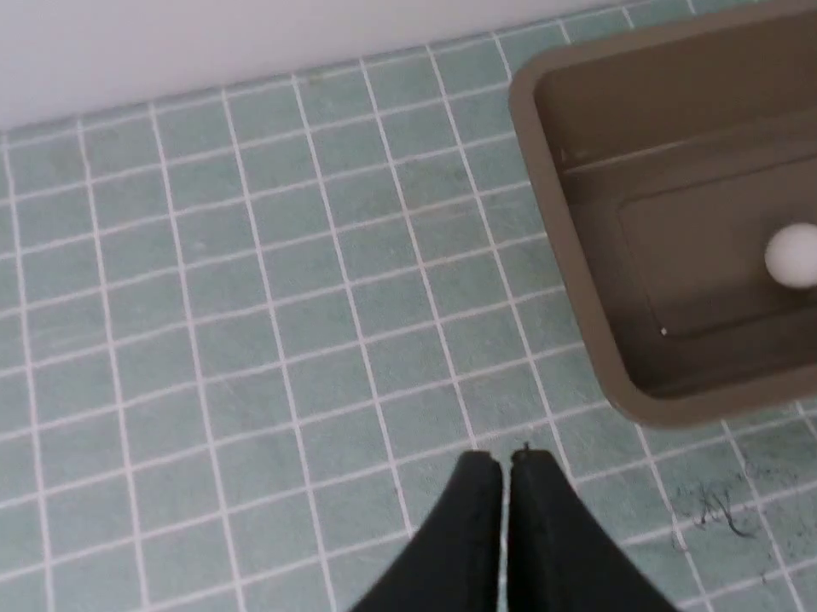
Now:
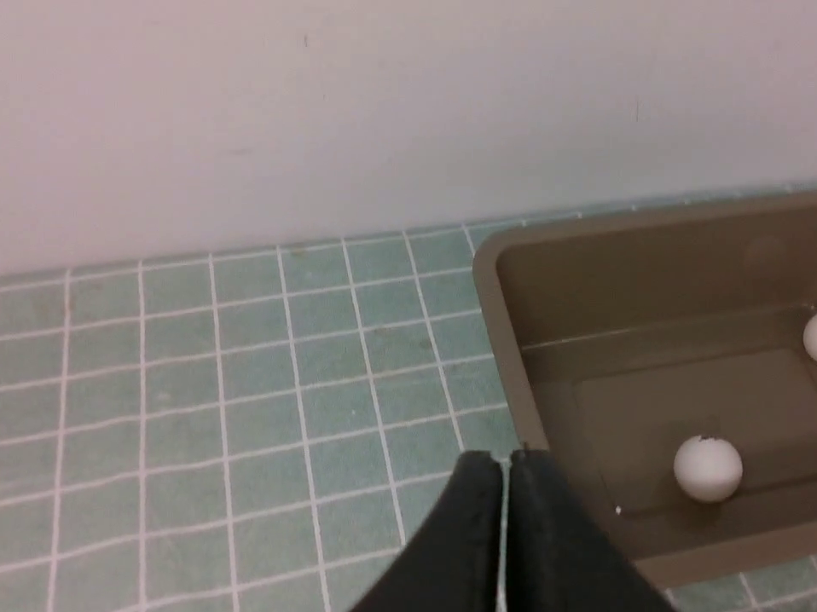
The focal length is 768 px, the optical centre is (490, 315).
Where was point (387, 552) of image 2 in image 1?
[438, 388]
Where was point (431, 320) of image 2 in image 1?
[464, 147]
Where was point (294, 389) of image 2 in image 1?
[330, 231]
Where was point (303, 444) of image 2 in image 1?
[345, 286]
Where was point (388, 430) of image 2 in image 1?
[429, 268]
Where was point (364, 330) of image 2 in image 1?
[395, 163]
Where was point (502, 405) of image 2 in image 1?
[543, 235]
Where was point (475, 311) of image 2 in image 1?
[510, 135]
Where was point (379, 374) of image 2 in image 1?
[415, 210]
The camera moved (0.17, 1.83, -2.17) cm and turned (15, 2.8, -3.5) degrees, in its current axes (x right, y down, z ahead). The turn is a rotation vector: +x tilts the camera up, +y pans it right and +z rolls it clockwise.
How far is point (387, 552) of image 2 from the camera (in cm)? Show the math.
In image 1: (438, 388)
Lens distortion: small
With the camera's turn undone = (438, 388) rotated by (-15, -2.8, 3.5) degrees = (384, 597)
Shift in y = 597 - 552 = 45 px
Pixels from centre = 597 - 315 = 282 px
Depth = (focal length * move down - pixels from centre * move ahead) / shift = (768 * 1.83 - 282 * (-2.17)) / 45 = (1405.44 - (-611.94)) / 45 = 2017.38 / 45 = 44.8 cm
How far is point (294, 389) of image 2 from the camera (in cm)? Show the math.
In image 1: (330, 231)
Lens distortion: small
With the camera's turn undone = (330, 231) rotated by (-15, -2.8, 3.5) degrees = (289, 422)
Shift in y = 422 - 389 = 33 px
Pixels from centre = 422 - 315 = 107 px
Depth = (focal length * move down - pixels from centre * move ahead) / shift = (768 * 1.83 - 107 * (-2.17)) / 33 = (1405.44 - (-232.19)) / 33 = 1637.63 / 33 = 49.6 cm
